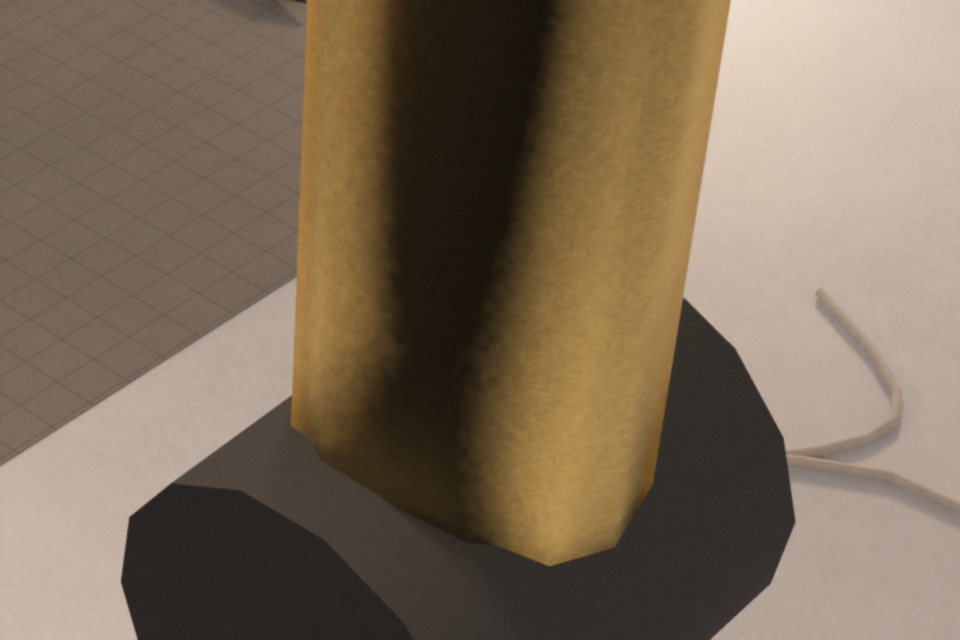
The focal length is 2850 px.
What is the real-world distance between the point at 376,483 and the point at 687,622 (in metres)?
0.078

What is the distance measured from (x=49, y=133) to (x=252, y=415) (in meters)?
0.160

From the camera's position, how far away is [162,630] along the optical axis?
0.562 meters

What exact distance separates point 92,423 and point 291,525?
1.002ft

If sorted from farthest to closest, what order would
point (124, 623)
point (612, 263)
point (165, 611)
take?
point (124, 623) > point (165, 611) > point (612, 263)

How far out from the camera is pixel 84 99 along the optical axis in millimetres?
936

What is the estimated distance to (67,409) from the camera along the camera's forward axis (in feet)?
2.662

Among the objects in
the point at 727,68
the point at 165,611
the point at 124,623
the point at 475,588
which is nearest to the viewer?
the point at 475,588

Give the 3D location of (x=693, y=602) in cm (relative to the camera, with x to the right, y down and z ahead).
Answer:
(4.2, 5.5, 55.5)

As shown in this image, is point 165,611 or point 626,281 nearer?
point 626,281

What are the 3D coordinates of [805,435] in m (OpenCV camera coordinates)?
(0.092, 0.032, 0.800)

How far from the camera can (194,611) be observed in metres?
0.550

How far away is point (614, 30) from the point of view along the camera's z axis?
1.453 feet

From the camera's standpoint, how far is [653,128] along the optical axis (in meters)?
0.464

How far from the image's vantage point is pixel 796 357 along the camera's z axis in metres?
0.828

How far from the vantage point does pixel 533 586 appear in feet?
1.712

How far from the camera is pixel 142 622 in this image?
0.566 meters

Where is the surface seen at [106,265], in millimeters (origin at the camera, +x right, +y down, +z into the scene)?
(-114, -17, 865)

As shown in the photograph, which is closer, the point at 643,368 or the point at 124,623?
the point at 643,368

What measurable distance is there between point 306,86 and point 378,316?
0.041m

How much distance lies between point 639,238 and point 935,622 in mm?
292

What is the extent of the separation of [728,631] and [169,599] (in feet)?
0.739
